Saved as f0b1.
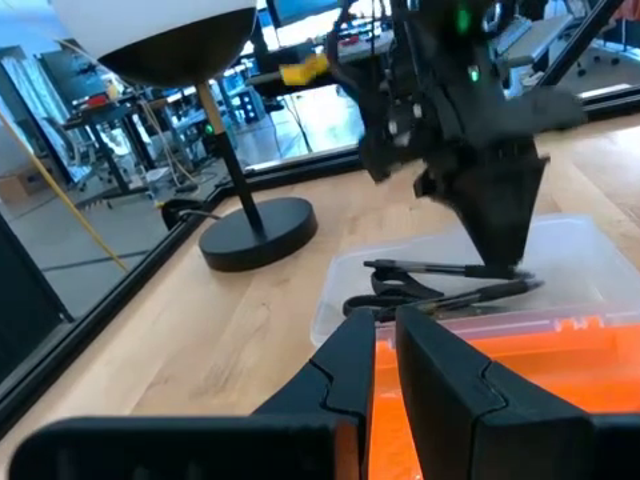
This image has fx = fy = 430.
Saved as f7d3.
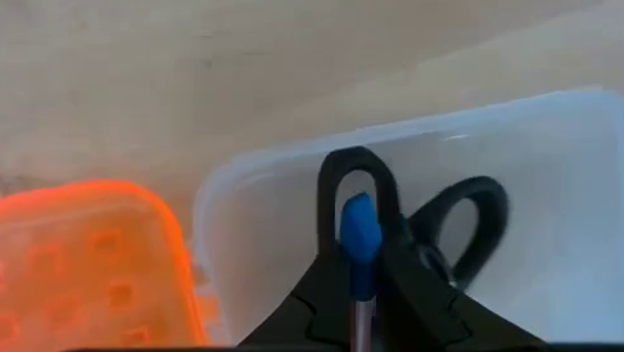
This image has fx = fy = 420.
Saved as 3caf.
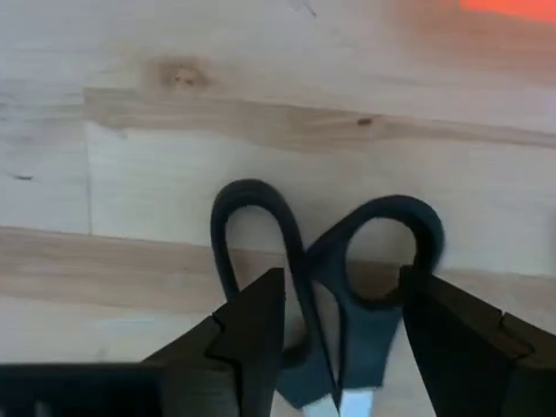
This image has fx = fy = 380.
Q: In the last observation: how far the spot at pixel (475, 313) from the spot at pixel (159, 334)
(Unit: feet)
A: ~0.3 feet
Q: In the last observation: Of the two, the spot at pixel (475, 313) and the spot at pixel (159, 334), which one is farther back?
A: The spot at pixel (159, 334) is further away.
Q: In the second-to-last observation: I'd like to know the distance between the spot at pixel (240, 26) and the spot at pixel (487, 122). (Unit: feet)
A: Just about 0.3 feet.
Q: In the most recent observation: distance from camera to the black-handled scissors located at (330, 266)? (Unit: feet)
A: It's roughly 0.4 feet from the lens.
